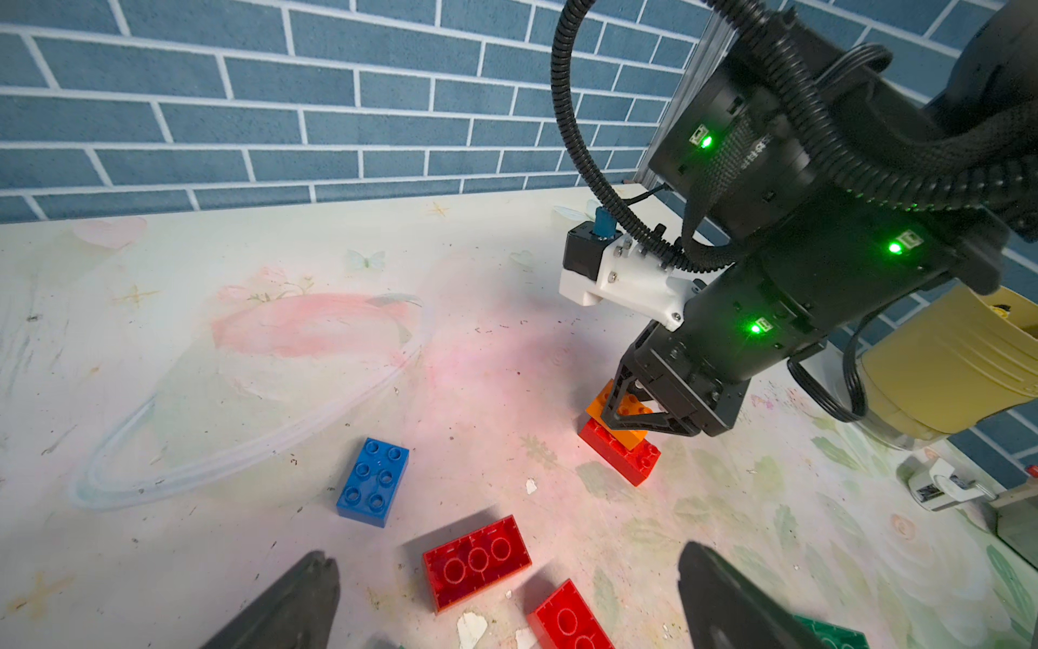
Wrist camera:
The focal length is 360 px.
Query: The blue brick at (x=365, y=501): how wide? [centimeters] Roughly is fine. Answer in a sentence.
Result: The real width of the blue brick at (x=365, y=501) is roughly 3 centimeters.
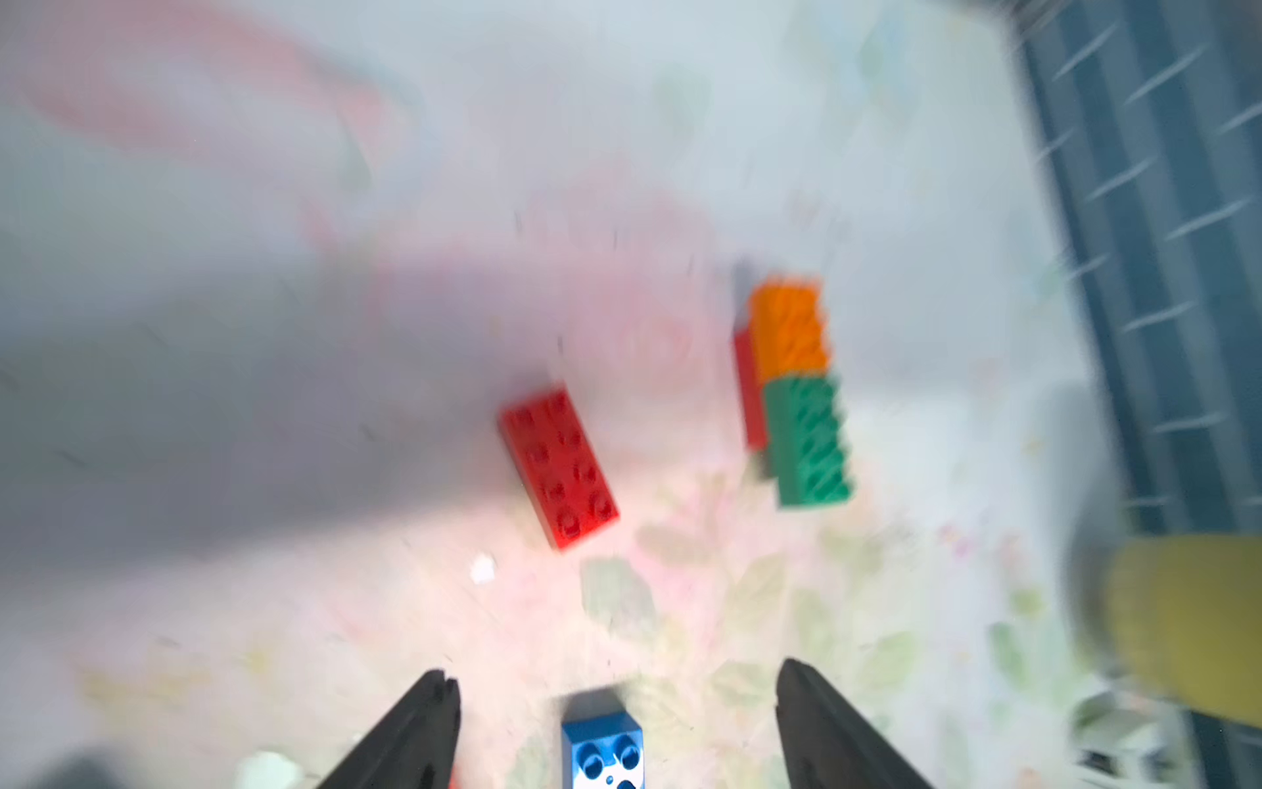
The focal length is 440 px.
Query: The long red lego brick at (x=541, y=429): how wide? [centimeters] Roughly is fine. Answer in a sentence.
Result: The real width of the long red lego brick at (x=541, y=429) is roughly 3 centimeters.
